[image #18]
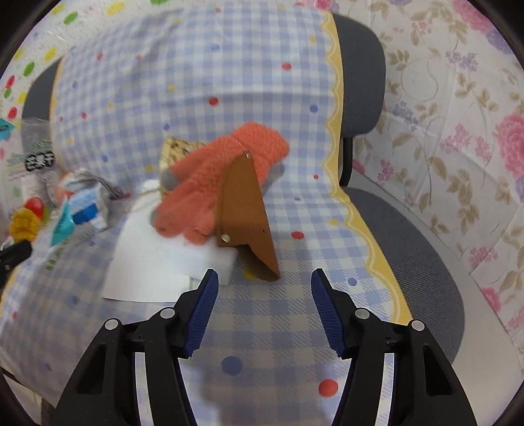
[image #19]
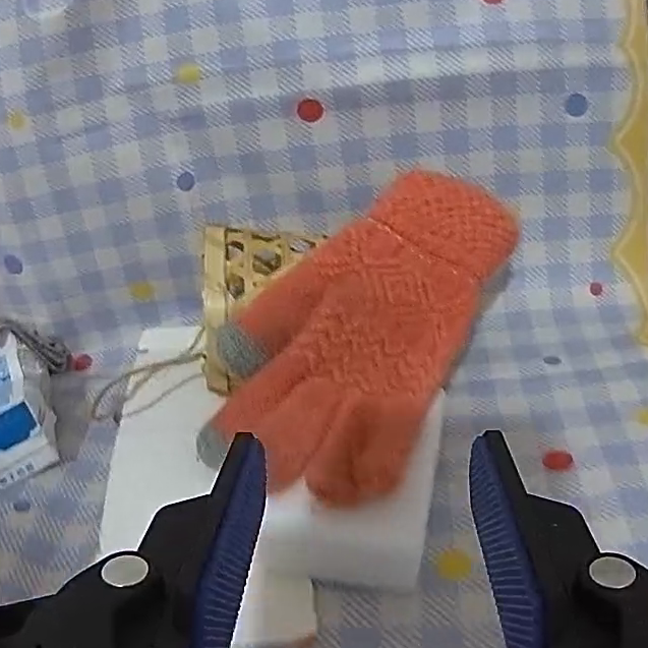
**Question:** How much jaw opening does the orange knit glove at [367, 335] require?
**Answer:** About 0.094 m.

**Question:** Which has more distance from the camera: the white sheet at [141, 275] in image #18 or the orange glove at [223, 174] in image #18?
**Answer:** The orange glove.

